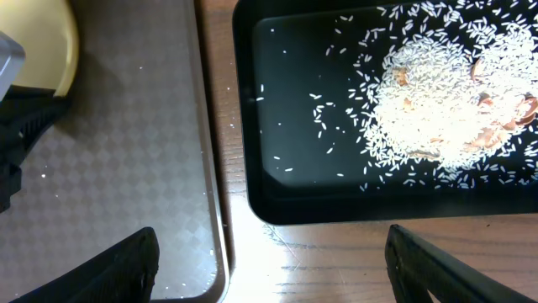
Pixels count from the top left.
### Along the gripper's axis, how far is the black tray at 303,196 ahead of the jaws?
about 14.7 centimeters

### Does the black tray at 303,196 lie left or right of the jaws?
right

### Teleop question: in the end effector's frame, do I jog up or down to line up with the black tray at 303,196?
down

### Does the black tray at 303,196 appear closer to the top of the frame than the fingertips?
yes

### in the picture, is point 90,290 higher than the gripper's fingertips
no

